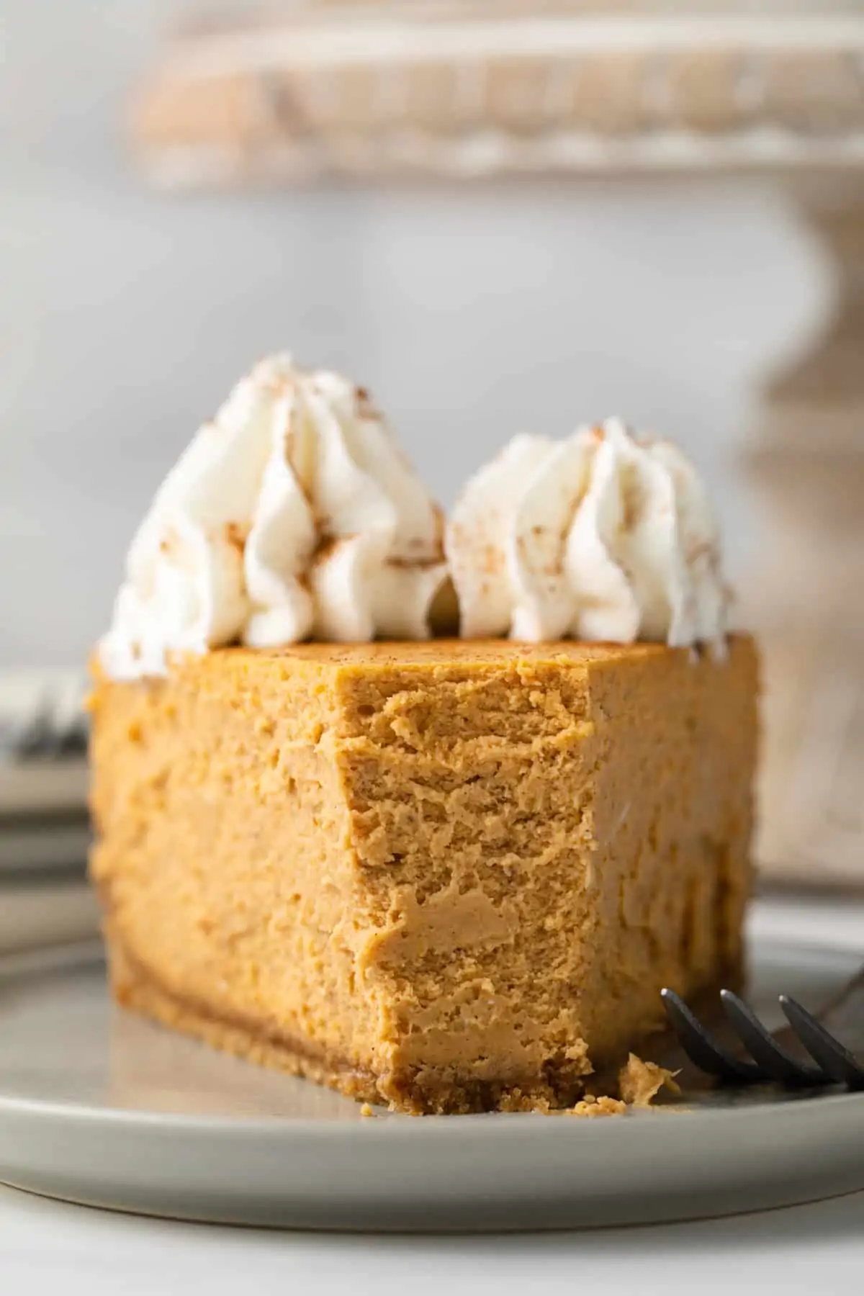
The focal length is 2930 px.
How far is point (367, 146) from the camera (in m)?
0.420
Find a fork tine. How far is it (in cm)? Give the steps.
Location: (768, 1046)
Endpoints: (721, 1001), (825, 1083)
Apparent size = sqrt((825 - 721)^2 + (1083 - 1001)^2) = 132 px
True size ≈ 1.4 cm
Depth = focal length * true size / apparent size = 2930 * 1.4 / 132 = 31.1 cm
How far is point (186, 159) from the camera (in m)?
0.444
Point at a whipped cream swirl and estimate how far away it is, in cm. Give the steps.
Location: (281, 531)
Endpoints: (100, 646), (400, 456)
Apparent size = sqrt((400 - 100)^2 + (646 - 456)^2) = 355 px
True size ≈ 4.4 cm
Depth = focal length * true size / apparent size = 2930 * 4.4 / 355 = 36.3 cm
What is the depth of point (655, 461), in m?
0.364
